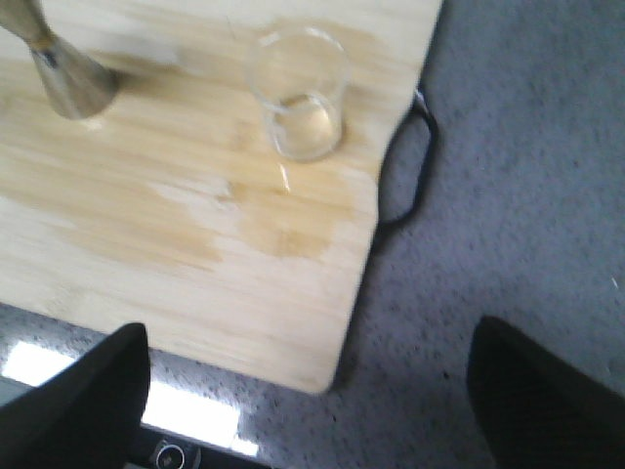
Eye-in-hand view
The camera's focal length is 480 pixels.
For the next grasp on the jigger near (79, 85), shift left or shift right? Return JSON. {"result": "left"}
